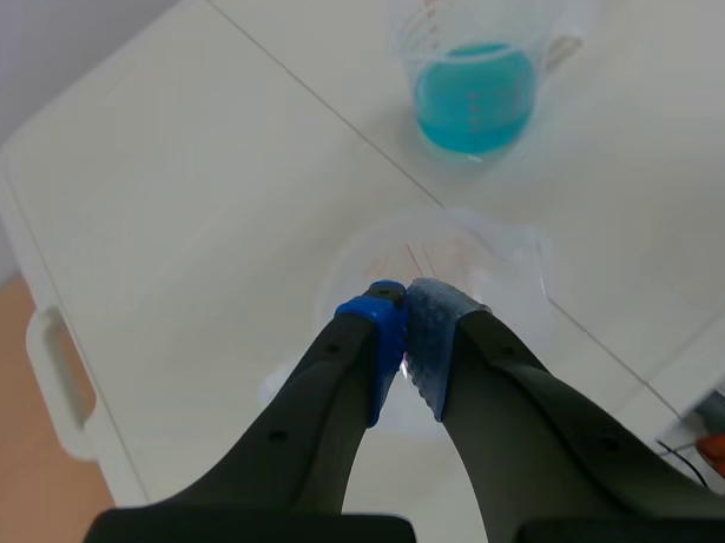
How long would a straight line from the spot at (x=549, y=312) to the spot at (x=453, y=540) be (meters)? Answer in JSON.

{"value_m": 0.130}

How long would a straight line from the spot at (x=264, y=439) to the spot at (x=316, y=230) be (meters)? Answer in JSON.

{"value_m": 0.270}

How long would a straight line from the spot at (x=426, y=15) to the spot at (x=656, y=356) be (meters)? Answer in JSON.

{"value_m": 0.241}

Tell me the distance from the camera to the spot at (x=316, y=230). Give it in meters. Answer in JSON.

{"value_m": 0.325}

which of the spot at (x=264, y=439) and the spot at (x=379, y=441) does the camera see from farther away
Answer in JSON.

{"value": "spot at (x=379, y=441)"}

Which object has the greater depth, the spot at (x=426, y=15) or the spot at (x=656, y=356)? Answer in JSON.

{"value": "spot at (x=426, y=15)"}

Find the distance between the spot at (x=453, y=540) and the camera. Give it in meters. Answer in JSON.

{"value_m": 0.226}

